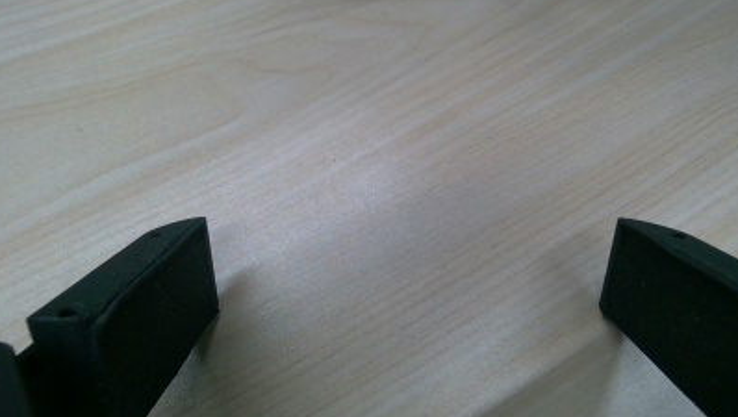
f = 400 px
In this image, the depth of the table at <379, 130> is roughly 126 mm.
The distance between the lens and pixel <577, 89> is 134 mm.
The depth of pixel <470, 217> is 111 mm.
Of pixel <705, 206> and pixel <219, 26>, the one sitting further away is pixel <219, 26>.
